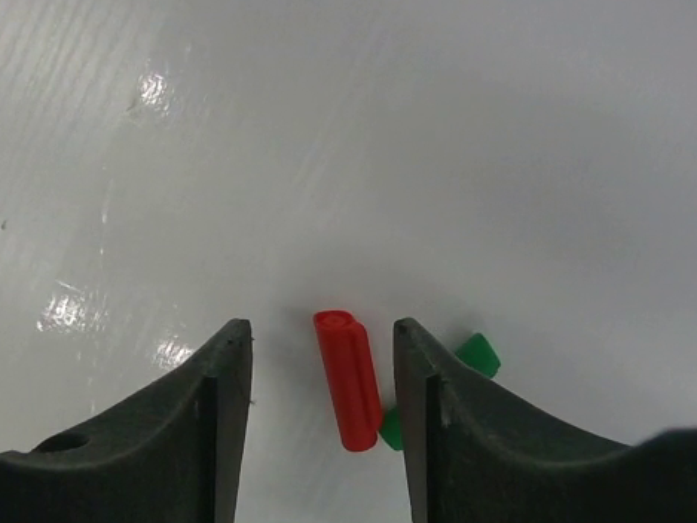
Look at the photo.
Q1. What is the depth value of the spot at (231, 34) (cm)? No need to be exact.
A1. About 15 cm.

Q2. How far does the spot at (330, 385) lie from the point of view of this shot (cm)? No need to be exact.
A2. About 17 cm.

Q3. Distance of the spot at (635, 381) from camera < 32 cm? Yes or no?
A3. Yes.

Q4. Calculate the distance from the spot at (330, 385) to the spot at (213, 286). (Unit: cm) No need to be exact.
A4. About 4 cm.

Q5. Please verify whether the lens is less than 8 cm from the spot at (347, 430). Yes or no?
A5. No.

Q6. Estimate the true distance between the spot at (685, 152) and the spot at (231, 34). (Unit: cm) No need to be exact.
A6. About 13 cm.

Q7. What distance is the spot at (213, 286) from the camera at (cm)? No need to be exact.
A7. About 17 cm.

